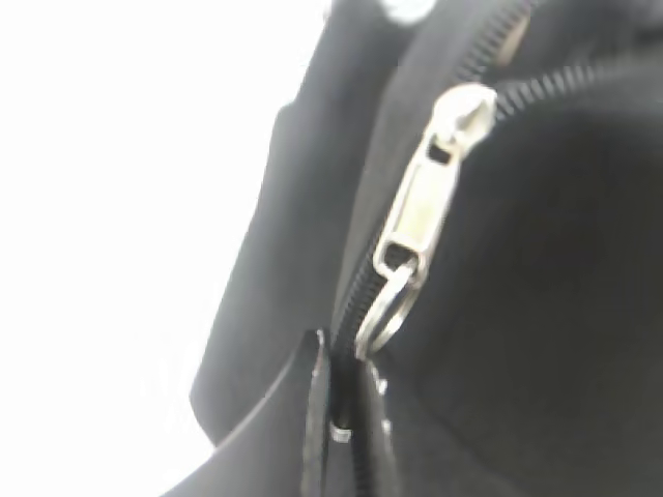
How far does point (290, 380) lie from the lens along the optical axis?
9.3 centimetres

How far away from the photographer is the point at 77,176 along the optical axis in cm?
24.6

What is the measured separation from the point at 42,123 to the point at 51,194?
54 mm

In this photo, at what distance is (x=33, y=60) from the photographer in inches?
11.79

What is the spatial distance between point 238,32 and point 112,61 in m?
0.096

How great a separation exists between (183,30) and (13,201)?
0.189 m

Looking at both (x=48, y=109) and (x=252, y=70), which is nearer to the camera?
(x=48, y=109)

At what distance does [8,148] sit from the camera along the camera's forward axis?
0.243m

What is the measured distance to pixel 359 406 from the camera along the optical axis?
92 millimetres

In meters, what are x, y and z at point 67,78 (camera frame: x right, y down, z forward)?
(-0.152, -0.088, 0.296)

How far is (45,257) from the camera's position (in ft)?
0.699

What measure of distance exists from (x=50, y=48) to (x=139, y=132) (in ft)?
0.309

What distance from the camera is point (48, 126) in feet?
0.870

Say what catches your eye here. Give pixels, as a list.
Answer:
- zipper [425,212]

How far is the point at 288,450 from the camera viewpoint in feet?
0.236

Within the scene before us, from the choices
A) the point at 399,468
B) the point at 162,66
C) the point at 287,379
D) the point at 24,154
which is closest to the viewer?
the point at 399,468

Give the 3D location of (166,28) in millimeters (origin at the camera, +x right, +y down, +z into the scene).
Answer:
(-114, -140, 355)

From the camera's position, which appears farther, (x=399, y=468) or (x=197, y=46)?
(x=197, y=46)
